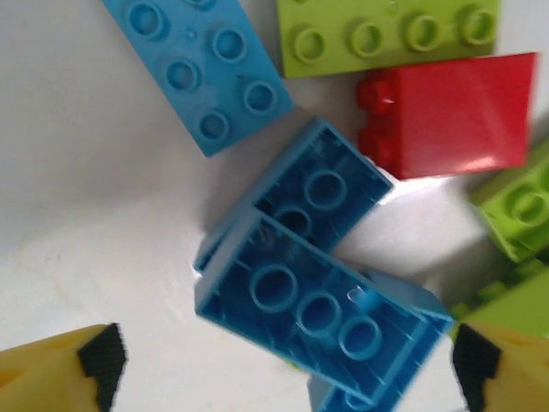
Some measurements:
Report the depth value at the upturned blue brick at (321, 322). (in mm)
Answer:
It's roughly 105 mm from the lens.
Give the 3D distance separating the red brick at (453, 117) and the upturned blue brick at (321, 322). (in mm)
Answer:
~69 mm
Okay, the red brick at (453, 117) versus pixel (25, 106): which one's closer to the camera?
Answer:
the red brick at (453, 117)
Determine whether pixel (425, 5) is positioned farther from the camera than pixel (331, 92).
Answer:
No
